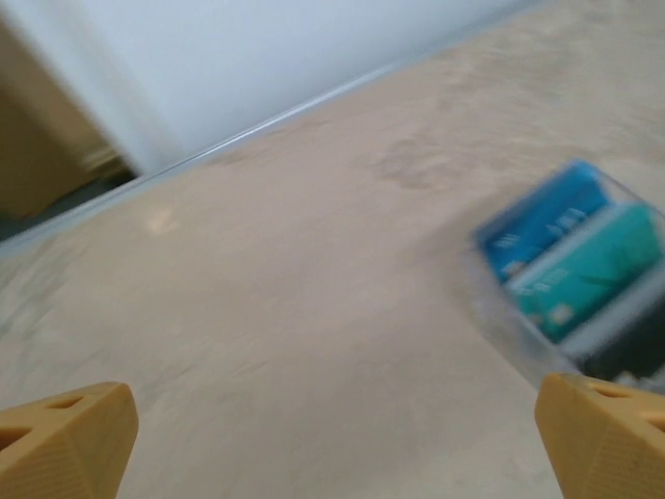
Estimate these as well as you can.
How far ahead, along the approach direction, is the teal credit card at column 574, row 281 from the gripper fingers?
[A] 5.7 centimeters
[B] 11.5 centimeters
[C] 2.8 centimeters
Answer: [B] 11.5 centimeters
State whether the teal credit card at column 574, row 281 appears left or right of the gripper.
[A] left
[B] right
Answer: [B] right
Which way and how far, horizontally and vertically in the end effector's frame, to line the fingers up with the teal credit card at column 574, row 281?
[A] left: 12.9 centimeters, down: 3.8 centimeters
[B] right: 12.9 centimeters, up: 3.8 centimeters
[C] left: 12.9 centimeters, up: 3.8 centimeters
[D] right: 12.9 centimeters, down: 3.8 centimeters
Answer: [D] right: 12.9 centimeters, down: 3.8 centimeters
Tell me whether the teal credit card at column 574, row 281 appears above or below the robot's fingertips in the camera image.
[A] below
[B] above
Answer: [B] above
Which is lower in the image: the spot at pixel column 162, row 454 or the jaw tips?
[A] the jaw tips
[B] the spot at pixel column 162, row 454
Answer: [B] the spot at pixel column 162, row 454
